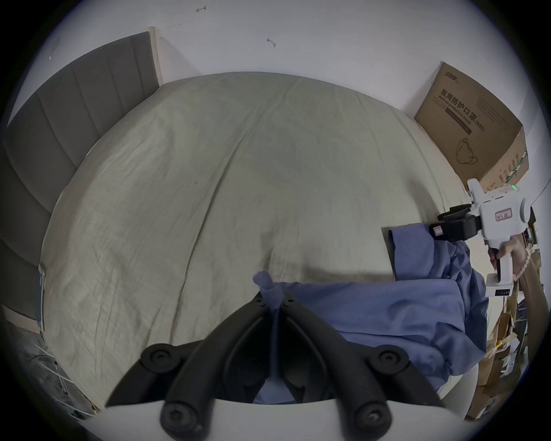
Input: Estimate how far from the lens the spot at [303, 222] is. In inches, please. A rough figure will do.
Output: 8 inches
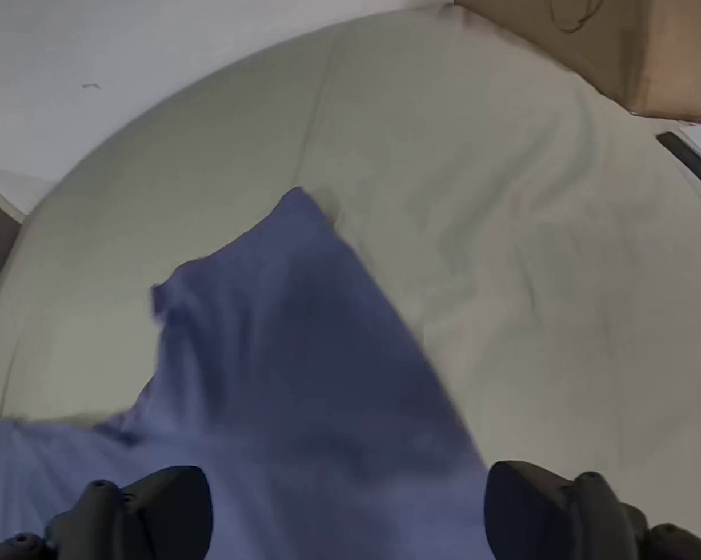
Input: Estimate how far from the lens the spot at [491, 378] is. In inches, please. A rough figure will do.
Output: 6 inches
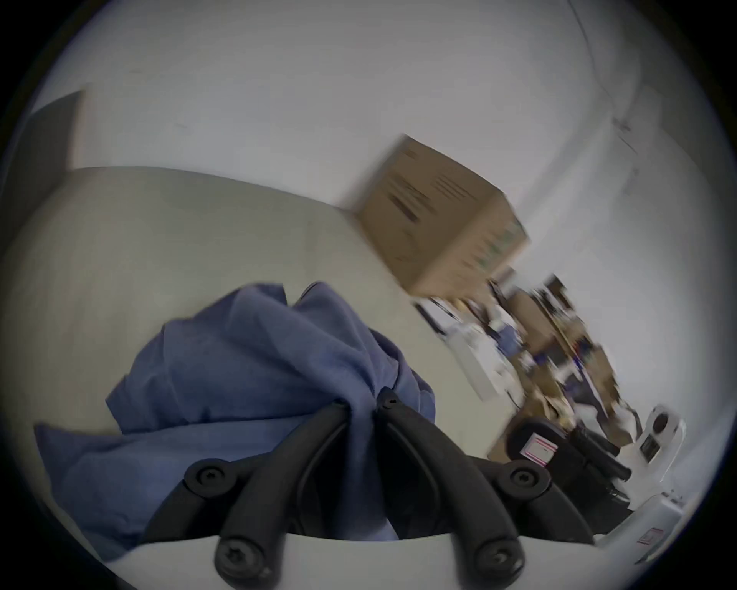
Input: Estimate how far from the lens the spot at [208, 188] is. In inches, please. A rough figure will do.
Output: 22 inches
